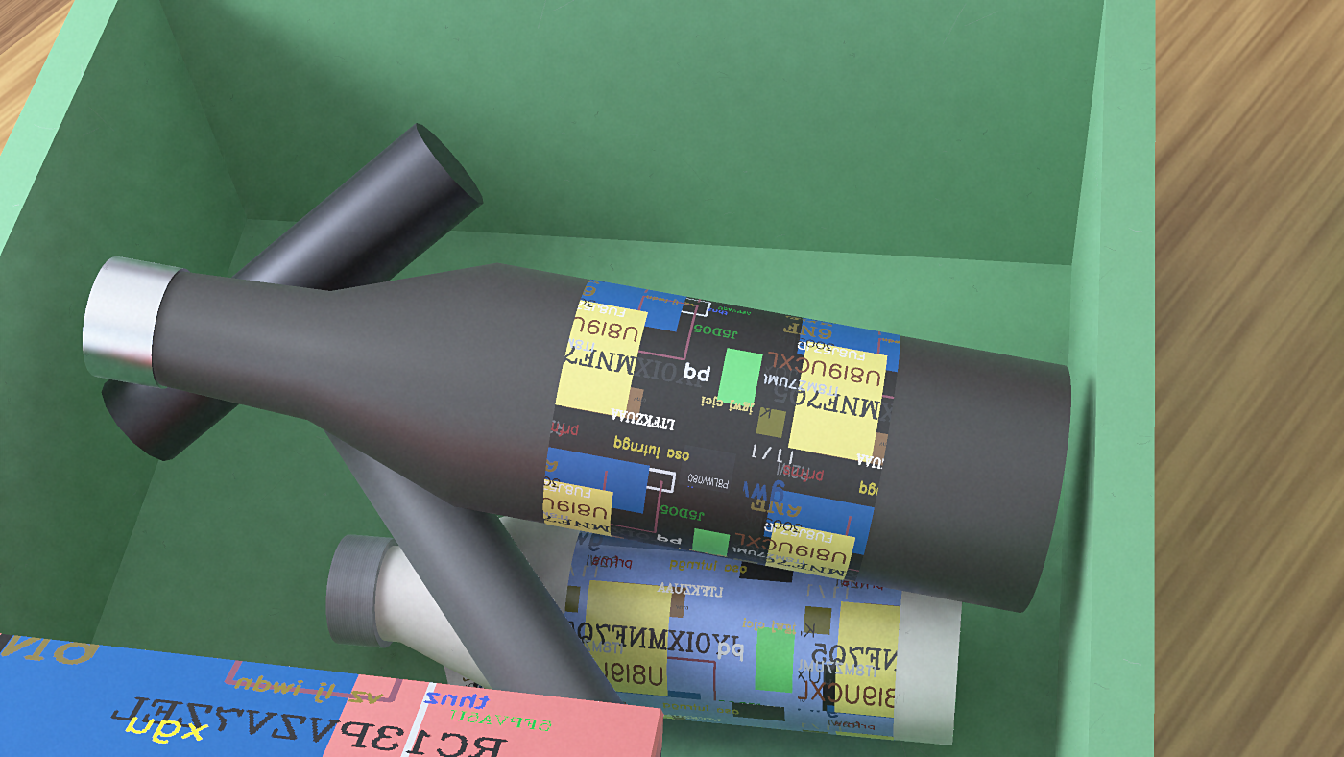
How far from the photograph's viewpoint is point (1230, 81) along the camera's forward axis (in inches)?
25.60

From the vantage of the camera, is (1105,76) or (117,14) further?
(117,14)

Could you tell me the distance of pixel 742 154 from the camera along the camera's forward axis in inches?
23.02

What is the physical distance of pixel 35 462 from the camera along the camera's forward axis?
51.2cm

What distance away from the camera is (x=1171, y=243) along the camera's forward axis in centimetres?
61.0

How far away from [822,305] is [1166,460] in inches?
4.59

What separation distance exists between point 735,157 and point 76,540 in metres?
0.224

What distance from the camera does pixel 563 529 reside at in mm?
500

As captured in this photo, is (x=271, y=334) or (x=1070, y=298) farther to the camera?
(x=1070, y=298)

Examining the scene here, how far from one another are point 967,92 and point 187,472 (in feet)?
0.857

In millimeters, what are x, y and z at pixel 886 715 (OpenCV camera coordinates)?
(54, 85, 480)

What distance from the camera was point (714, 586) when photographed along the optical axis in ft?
1.588

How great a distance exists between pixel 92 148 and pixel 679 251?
0.616 feet

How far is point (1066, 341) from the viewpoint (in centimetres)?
58.6

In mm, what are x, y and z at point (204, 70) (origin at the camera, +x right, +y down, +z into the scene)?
(-144, -95, 590)

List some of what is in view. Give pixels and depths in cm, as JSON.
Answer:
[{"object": "bottle", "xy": [694, 632], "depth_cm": 48.2}]

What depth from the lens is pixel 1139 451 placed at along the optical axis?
42.1 cm

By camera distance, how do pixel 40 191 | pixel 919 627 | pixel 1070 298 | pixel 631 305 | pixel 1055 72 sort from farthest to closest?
pixel 1070 298, pixel 1055 72, pixel 40 191, pixel 919 627, pixel 631 305
